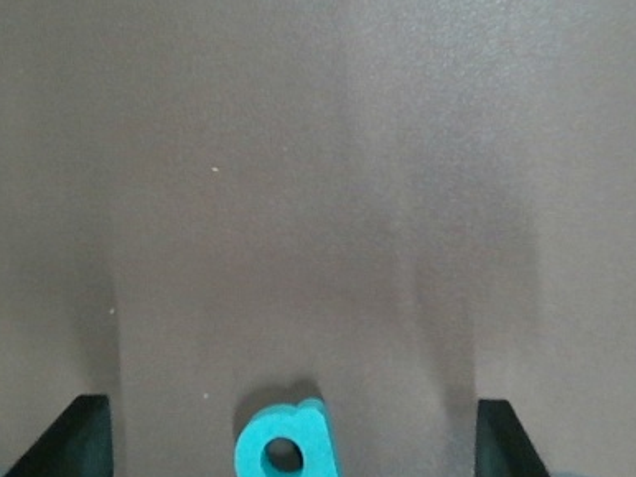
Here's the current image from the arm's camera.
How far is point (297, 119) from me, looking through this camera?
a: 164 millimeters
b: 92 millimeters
a: 164 millimeters

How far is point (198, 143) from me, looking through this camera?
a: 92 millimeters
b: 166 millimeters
b: 166 millimeters

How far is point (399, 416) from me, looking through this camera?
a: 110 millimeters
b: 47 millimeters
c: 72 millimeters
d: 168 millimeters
d: 168 millimeters

